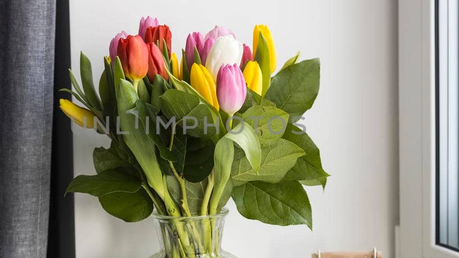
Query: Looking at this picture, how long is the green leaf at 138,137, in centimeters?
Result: 16
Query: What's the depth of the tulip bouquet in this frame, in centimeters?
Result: 104
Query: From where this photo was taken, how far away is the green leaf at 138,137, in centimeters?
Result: 102
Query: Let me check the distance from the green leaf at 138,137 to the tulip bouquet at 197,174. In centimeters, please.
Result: 8
